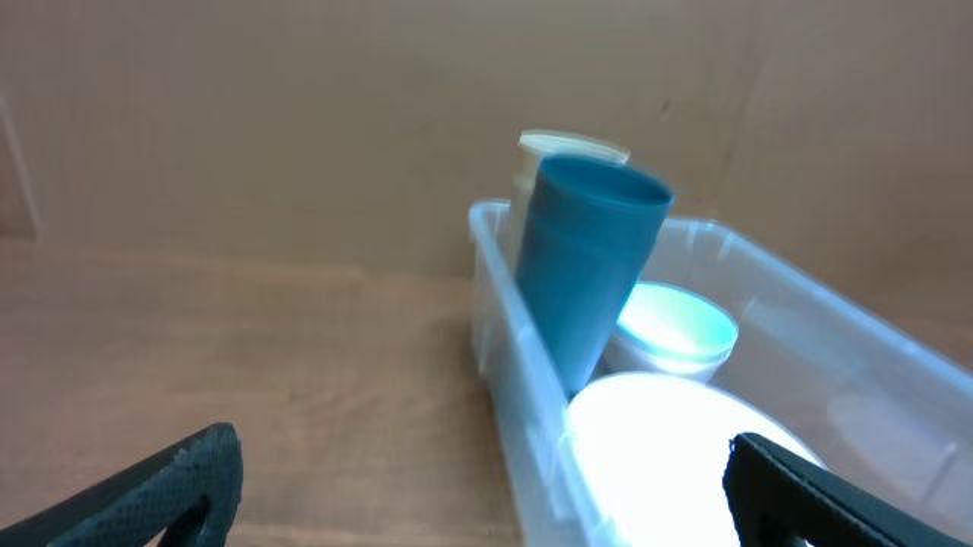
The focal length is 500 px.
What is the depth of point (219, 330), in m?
0.459
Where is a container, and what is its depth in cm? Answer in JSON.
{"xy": [829, 371], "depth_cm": 38.3}
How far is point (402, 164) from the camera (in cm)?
57.4
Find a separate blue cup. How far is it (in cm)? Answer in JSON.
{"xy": [599, 207], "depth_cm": 28.4}
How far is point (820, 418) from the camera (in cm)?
39.3
